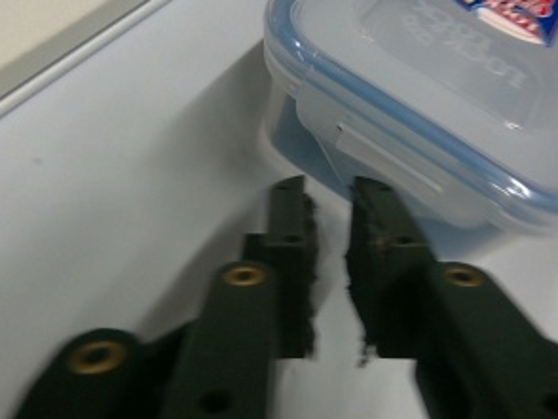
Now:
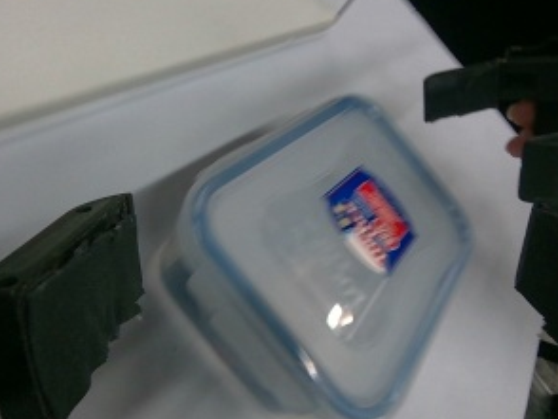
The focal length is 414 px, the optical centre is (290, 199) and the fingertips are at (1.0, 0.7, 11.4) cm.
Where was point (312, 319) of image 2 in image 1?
[461, 109]
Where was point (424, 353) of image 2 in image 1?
out of view
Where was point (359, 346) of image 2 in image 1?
[537, 130]
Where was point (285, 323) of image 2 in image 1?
[424, 115]
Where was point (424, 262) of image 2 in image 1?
out of view
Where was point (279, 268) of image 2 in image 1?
[400, 62]
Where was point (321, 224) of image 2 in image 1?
[438, 6]
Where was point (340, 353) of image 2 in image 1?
[514, 143]
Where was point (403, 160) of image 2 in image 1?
out of view
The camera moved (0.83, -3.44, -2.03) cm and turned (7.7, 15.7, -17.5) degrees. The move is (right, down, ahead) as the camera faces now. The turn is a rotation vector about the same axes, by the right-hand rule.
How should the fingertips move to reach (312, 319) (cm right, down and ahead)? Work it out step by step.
Same point in image 1: (461, 109)
Lens distortion: small
Corrected for the turn = (461, 109) rotated by (-7.7, -15.7, 17.5) degrees = (348, 204)
Parallax in y = 204 - 319 = -115 px
Pixels from centre = 204 - 199 = 5 px
Depth = (focal length · move down - pixels from centre · move ahead) / parallax = (414 · (-3.44) - 5 · (-2.03)) / (-115) = (-1424.16 - (-10.15)) / (-115) = -1414.01 / (-115) = 12.3 cm
Right of the camera = (x - centre x) · depth / focal length = (312 - 290) · 12.3 / 414 = 0.7 cm
Down from the camera = (y - centre y) · depth / focal length = (319 - 199) · 12.3 / 414 = 3.6 cm
Offset = (right, down, depth) - fingertips = (0.7, 3.6, 12.3) - (1.0, 0.7, 11.4) = (-0.3, 2.9, 0.9) cm
Between the fingers? no
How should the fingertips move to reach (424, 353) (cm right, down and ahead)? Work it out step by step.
Same point in image 1: out of view, so can't triangulate
Estimated depth ≈ 14.1 cm
Right of the camera = (x - centre x) · depth / focal length = (424 - 290) · 14.1 / 414 = 4.6 cm
Down from the camera = (y - centre y) · depth / focal length = (353 - 199) · 14.1 / 414 = 5.2 cm
Offset = (right, down, depth) - fingertips = (4.6, 5.2, 14.1) - (1.0, 0.7, 11.4) = (3.6, 4.5, 2.7) cm
Between the fingers? no
